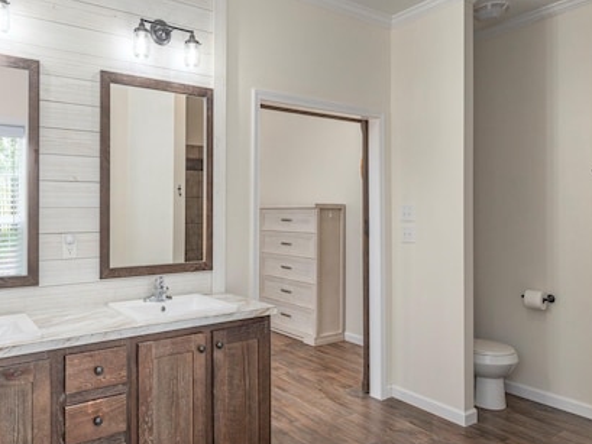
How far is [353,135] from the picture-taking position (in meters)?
4.81

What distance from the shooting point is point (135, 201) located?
94.3 inches

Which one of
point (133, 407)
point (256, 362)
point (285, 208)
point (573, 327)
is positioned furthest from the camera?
point (285, 208)

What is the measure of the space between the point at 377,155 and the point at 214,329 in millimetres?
2032

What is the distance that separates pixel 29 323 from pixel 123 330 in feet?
1.28

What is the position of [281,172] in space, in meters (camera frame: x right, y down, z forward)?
(-0.20, -0.61, 5.78)

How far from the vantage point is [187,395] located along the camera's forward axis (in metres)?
2.10

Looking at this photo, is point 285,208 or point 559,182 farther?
point 285,208

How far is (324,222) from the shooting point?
15.9 ft

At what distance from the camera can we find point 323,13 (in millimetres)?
3242

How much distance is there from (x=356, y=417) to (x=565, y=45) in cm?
300

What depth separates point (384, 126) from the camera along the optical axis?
12.0ft

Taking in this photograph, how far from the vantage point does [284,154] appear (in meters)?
5.73

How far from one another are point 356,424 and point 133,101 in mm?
2466

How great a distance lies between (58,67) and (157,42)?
547mm

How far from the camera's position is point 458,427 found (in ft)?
10.6

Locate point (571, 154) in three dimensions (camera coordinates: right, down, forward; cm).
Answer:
(191, -49, 353)

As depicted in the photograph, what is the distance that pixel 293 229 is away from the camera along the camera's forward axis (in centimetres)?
504

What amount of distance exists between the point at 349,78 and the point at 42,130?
7.08 feet

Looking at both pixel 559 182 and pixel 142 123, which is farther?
pixel 559 182

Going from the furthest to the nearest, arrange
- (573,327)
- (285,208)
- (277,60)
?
(285,208) → (573,327) → (277,60)

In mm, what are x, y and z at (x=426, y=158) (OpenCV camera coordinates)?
(914, -461, 3465)

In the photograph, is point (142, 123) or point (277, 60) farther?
point (277, 60)
